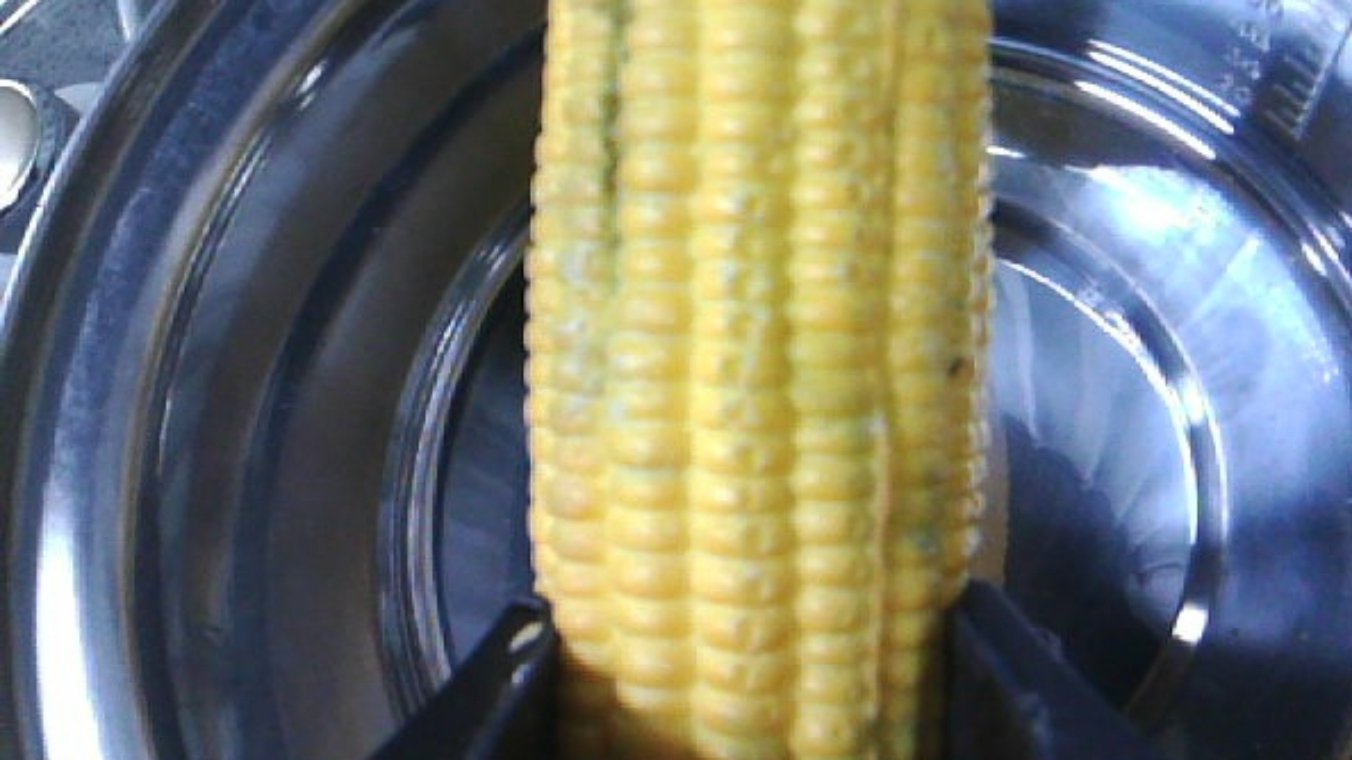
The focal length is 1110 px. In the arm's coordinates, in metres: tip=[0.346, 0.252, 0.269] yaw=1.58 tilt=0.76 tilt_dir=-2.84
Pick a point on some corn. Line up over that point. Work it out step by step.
Corn: pixel (761, 253)
Where the gripper would land: (743, 670)
Error right in the image ≈ 0.012 m
Error up in the image ≈ 0.030 m
Image right, in the arm's axes = (cos(yaw), sin(yaw)) = (cos(1.58), sin(1.58)) = (-0.009, 1.000)
Image up, in the arm's axes = (-sin(yaw), cos(yaw)) = (-1.000, -0.009)
Move = error right × image right + error up × image up = 0.012 × (-0.009, 1.000) + 0.030 × (-1.000, -0.009) = (-0.030, 0.012) m
New position = tip + move = (0.346, 0.252) + (-0.030, 0.012) = (0.316, 0.264) m
Length of the move = √((-0.030)² + 0.012²) = 0.032 m
Lined up before the move (within 0.02 m)? 0.032 ≥ 0.02, so no
